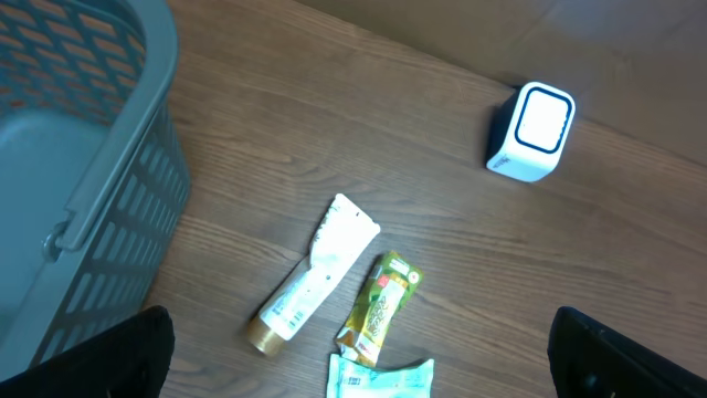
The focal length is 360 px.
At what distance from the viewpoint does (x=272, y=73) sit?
1.738 feet

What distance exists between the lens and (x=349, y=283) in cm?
47.7

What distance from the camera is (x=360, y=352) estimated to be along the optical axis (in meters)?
0.420

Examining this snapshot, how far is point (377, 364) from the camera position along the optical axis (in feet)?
1.503

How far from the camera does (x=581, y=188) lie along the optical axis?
0.587m

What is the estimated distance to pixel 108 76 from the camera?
1.058 feet

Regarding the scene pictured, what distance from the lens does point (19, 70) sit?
0.344 meters

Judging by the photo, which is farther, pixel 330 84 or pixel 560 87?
pixel 560 87

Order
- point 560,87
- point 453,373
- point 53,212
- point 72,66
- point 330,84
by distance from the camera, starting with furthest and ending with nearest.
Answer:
point 560,87 → point 330,84 → point 453,373 → point 53,212 → point 72,66

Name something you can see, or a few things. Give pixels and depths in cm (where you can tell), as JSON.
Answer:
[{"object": "scanner", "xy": [534, 131], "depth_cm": 51.0}, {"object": "grey basket", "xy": [76, 166]}]

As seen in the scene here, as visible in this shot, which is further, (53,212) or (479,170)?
(479,170)

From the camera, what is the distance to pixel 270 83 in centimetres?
52.5

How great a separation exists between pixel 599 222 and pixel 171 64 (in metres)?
0.634

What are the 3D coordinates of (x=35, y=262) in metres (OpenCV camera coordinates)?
(-0.352, 0.069, 0.391)

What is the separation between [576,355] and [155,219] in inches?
13.79

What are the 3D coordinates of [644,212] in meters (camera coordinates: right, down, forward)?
(0.489, 0.021, 0.600)

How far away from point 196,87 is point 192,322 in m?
0.314

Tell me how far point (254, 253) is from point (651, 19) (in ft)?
1.894
